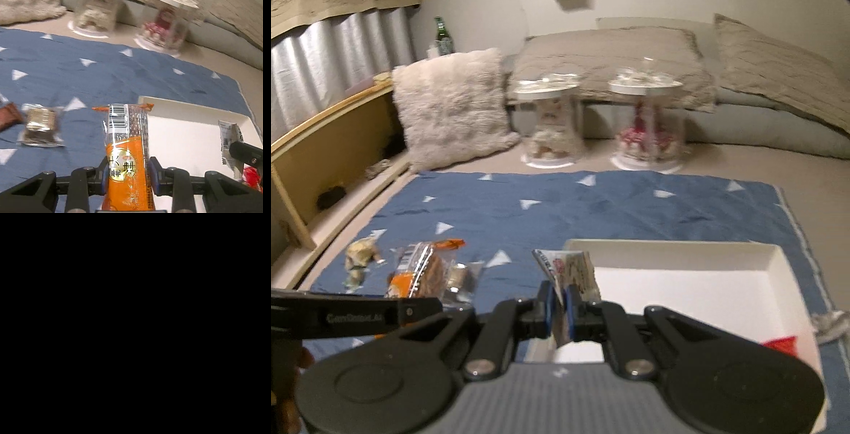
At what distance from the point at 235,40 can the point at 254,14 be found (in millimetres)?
269

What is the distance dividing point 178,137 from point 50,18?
2.233ft

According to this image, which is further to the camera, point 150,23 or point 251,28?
point 251,28

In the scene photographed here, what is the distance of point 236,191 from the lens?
0.246 ft

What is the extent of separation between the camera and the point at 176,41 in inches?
26.65

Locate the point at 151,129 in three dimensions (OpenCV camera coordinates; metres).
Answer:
(0.043, 0.050, 0.385)

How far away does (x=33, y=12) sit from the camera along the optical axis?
1.840 feet

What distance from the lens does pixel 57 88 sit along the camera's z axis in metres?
0.394

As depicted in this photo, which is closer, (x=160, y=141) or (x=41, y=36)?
(x=160, y=141)

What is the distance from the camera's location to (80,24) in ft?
2.077

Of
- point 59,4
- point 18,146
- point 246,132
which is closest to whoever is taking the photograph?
point 18,146

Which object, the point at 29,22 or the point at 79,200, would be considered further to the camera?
the point at 29,22

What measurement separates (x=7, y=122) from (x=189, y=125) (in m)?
0.394

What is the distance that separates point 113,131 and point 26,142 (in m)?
0.225

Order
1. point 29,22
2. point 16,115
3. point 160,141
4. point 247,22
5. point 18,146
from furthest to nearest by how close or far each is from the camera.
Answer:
point 247,22
point 29,22
point 160,141
point 16,115
point 18,146

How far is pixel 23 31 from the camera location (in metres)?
0.501

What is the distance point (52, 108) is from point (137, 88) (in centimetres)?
21.3

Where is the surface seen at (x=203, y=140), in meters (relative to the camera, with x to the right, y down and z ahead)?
(0.170, 0.078, 0.403)

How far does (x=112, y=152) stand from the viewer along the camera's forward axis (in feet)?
0.427

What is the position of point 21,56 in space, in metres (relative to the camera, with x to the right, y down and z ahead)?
(-0.299, -0.142, 0.421)

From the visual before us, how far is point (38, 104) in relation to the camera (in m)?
0.348

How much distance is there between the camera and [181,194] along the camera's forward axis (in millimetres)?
73

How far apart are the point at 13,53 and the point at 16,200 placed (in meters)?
0.493
